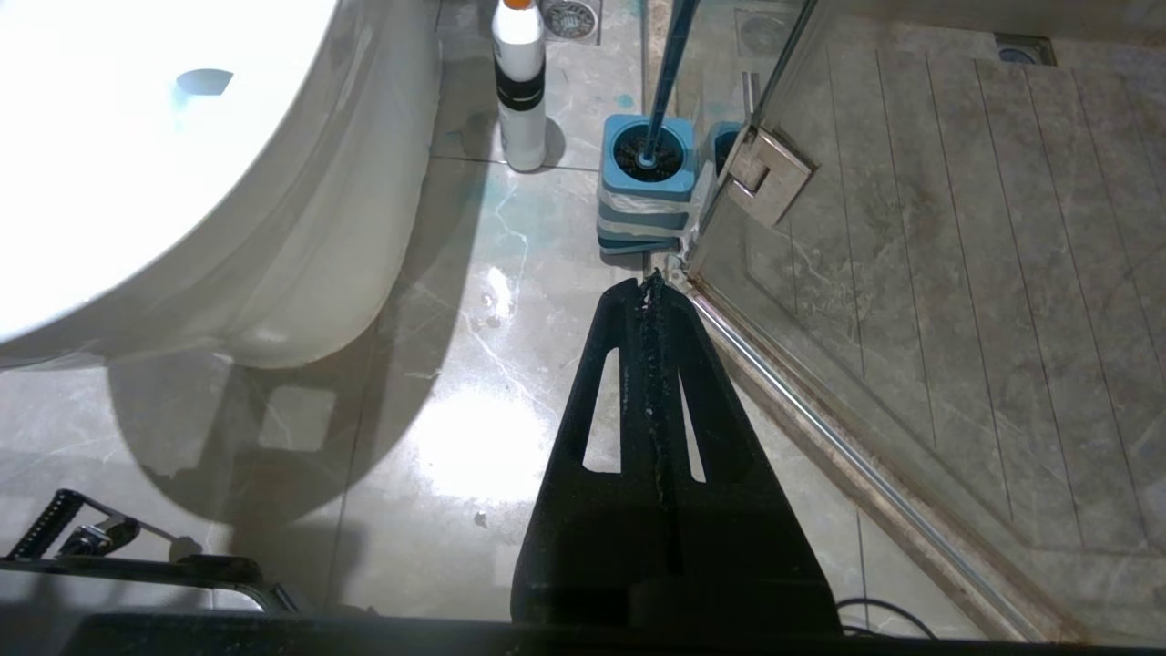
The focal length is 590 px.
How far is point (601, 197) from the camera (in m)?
0.66
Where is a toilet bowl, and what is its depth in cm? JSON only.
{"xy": [171, 274], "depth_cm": 33.9}
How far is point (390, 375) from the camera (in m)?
0.71
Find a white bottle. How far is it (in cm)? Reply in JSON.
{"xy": [520, 51], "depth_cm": 62.3}
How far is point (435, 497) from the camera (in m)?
0.67
